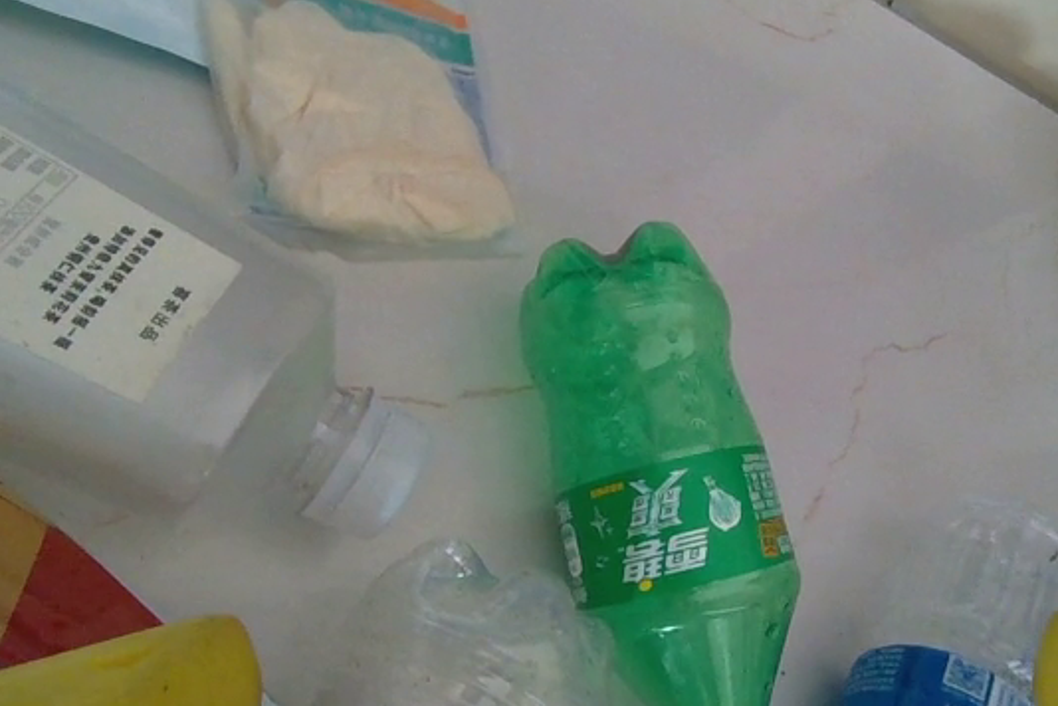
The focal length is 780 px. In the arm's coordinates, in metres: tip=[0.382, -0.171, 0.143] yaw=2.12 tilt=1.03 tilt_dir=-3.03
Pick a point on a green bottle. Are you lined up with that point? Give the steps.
Green bottle: pixel (660, 524)
Spot straight below the gripper: (425, 681)
Gap right in the image ≈ 0.054 m
Gap up in the image ≈ 0.037 m
Image right, in the arm's axes = (cos(yaw), sin(yaw)) = (cos(2.12), sin(2.12)) = (-0.522, 0.853)
Image up, in the arm's axes = (-sin(yaw), cos(yaw)) = (-0.853, -0.522)
Move = gap right * image right + gap up * image up = 0.054 * (-0.522, 0.853) + 0.037 * (-0.853, -0.522) = (-0.060, 0.027) m
Target = tip + move = (0.382, -0.171) + (-0.060, 0.027) = (0.322, -0.144) m
Distance to move = sqrt((-0.060)^2 + 0.027^2) = 0.066 m
Lined up (within 0.02 m)? 0.066 >= 0.02, so no
